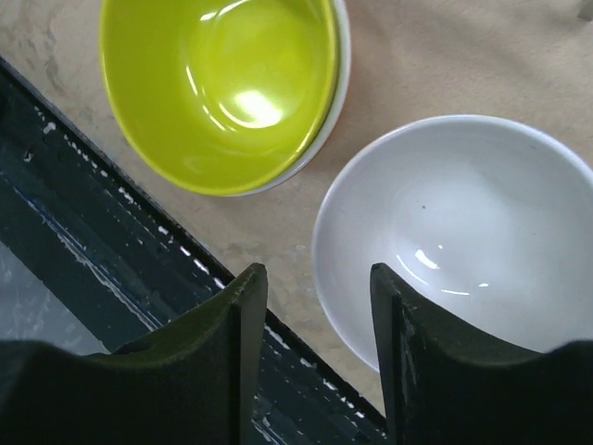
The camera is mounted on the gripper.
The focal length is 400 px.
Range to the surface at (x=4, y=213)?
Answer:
about 317 mm
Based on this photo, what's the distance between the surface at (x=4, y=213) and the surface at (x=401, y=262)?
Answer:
about 300 mm
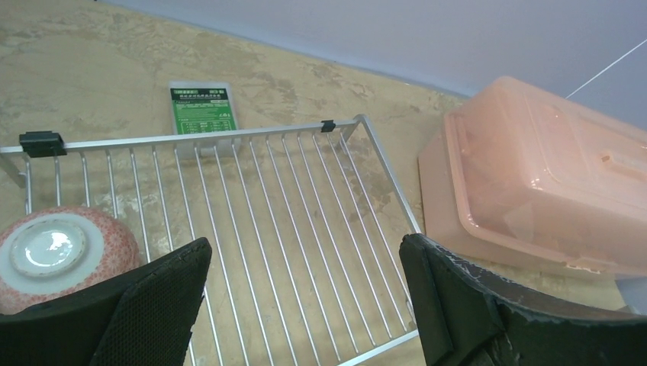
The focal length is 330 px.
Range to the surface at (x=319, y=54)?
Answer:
about 652 mm
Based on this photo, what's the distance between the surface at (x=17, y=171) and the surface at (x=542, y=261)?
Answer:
about 700 mm
